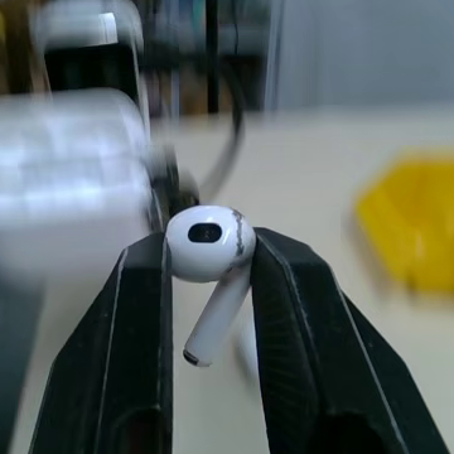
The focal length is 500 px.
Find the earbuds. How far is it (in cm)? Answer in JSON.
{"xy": [207, 250], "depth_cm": 9.4}
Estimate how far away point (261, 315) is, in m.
0.084
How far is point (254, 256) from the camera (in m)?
0.096
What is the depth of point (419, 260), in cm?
35.9
